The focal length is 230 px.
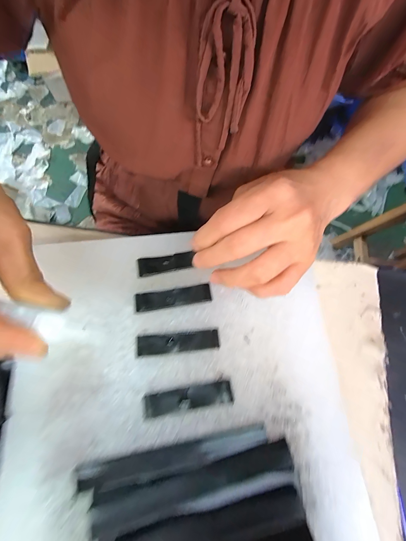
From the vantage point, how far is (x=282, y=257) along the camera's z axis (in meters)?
0.156

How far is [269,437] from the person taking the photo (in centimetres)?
16.9

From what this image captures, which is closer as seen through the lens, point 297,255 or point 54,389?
point 297,255

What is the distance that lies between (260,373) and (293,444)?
0.166ft

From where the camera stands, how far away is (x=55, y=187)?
1.221 metres

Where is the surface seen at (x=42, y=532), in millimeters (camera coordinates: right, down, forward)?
(-107, 175, 156)

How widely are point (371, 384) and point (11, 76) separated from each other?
246.9 centimetres

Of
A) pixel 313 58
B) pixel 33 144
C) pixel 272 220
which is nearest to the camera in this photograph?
pixel 272 220

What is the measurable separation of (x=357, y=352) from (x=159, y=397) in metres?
0.175

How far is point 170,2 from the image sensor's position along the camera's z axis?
0.463 ft

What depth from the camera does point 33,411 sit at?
0.175 meters

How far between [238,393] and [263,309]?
0.070 meters

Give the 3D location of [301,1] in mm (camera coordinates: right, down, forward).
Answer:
(58, -160, 138)

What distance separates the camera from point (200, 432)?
0.171 meters

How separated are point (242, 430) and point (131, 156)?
27.2 cm

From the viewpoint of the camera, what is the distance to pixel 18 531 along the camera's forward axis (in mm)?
157

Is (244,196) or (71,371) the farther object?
(71,371)

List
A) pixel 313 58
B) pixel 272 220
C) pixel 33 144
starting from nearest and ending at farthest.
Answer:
pixel 272 220, pixel 313 58, pixel 33 144

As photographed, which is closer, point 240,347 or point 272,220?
point 272,220

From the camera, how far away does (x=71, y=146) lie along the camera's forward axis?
133.7 centimetres

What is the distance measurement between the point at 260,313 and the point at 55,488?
0.194m

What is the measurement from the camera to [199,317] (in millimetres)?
197

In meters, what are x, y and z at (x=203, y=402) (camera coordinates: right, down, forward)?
(0.000, 0.099, 0.174)
